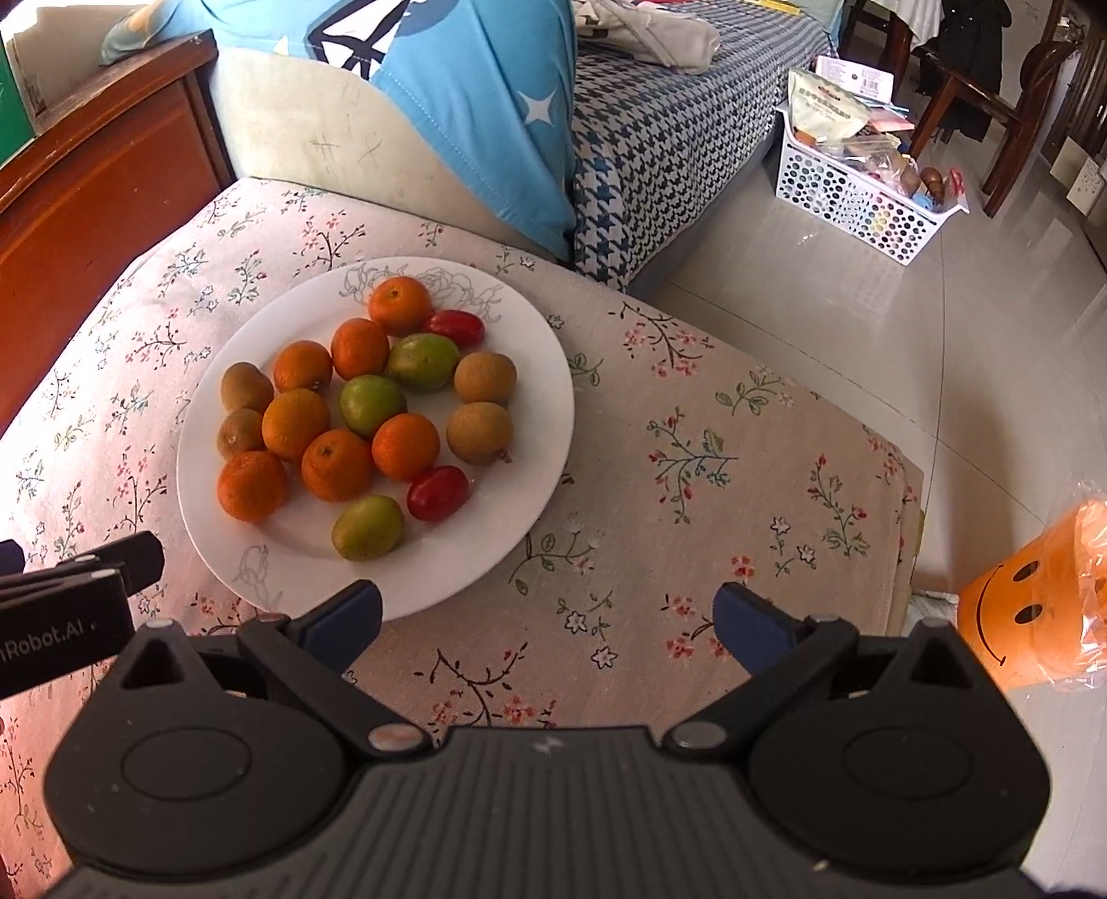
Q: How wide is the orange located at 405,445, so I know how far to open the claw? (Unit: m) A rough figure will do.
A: 0.03 metres
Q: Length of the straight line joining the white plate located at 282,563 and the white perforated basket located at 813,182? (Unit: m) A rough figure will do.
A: 1.12 metres
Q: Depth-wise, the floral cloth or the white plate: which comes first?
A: the white plate
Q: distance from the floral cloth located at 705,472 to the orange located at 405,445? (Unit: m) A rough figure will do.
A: 0.14 metres
